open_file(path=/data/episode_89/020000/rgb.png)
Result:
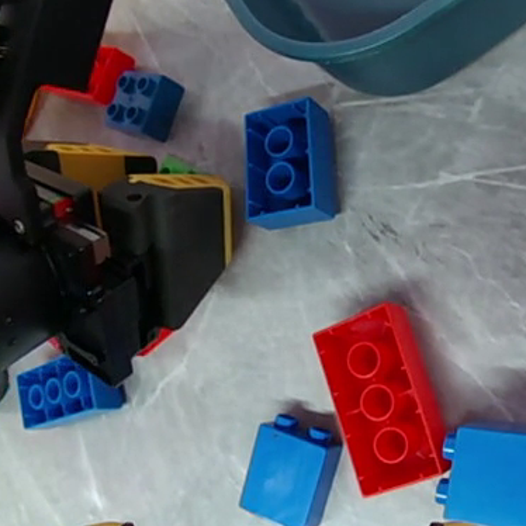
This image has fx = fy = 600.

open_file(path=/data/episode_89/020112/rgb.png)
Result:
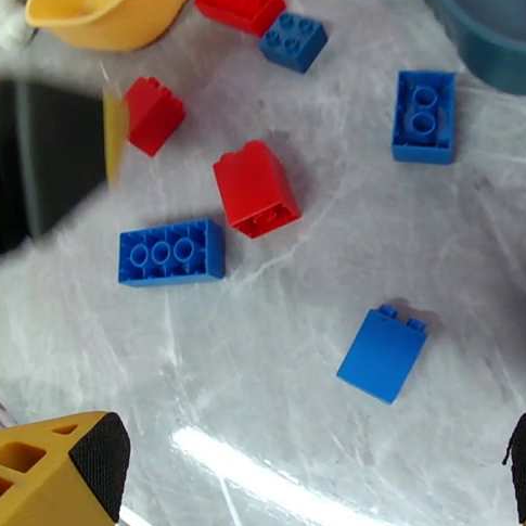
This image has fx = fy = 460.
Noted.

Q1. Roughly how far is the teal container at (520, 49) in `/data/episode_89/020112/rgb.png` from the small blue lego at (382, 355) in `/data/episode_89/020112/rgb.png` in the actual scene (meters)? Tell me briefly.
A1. roughly 0.158 meters

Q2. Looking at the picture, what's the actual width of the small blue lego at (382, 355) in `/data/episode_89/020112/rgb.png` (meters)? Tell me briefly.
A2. Close to 0.032 meters.

